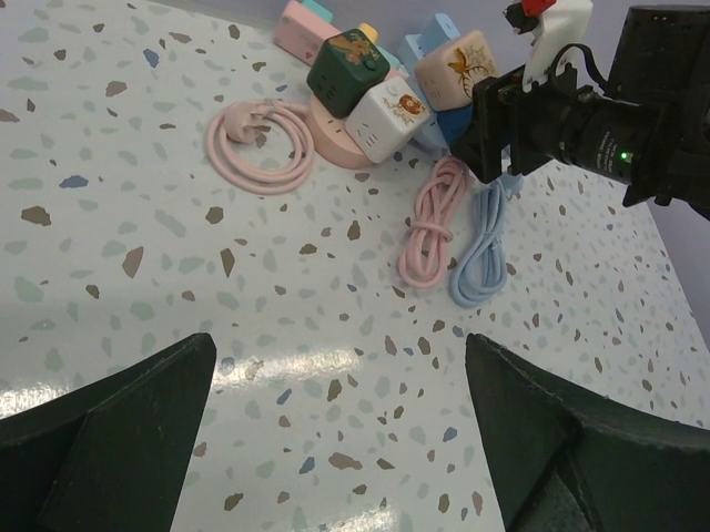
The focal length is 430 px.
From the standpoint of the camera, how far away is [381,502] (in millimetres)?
367

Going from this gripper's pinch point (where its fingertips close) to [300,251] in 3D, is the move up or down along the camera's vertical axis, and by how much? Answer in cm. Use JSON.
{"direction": "up", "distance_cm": 4.2}

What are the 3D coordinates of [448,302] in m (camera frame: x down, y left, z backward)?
(0.036, -0.096, -0.481)

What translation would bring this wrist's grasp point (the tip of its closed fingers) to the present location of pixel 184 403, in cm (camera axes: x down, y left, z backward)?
(1.4, 4.2, 2.6)

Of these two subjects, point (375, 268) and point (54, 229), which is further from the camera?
point (375, 268)

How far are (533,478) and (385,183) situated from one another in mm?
429

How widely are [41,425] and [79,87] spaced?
398 mm

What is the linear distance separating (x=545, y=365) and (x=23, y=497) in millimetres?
532

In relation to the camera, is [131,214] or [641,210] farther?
[641,210]

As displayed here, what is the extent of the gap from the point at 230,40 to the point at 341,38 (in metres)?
0.135

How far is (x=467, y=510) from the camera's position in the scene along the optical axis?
1.320 ft

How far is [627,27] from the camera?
0.290 m

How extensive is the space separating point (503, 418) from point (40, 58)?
0.456 metres

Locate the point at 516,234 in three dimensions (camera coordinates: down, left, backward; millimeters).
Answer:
(-47, -206, -575)

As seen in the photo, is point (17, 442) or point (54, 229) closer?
point (17, 442)

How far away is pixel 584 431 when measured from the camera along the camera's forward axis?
7.2 centimetres

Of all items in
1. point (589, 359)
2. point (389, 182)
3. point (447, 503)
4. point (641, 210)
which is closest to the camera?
point (447, 503)

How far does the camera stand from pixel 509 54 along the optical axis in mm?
654

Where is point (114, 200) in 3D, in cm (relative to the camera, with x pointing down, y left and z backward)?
(-5.7, 20.3, -35.2)

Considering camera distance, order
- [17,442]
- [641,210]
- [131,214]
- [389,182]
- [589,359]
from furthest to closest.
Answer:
[641,210], [589,359], [389,182], [131,214], [17,442]

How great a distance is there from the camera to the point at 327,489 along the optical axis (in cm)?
35.1

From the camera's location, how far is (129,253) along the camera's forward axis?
13.51 inches

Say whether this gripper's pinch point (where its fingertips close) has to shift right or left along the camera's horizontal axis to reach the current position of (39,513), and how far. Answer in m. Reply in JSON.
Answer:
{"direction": "left", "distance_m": 0.042}

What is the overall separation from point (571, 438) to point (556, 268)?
1.849ft

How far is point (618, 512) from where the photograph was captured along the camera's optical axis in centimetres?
6.3

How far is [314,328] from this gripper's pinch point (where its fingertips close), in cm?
25.1

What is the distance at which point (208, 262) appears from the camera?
370mm
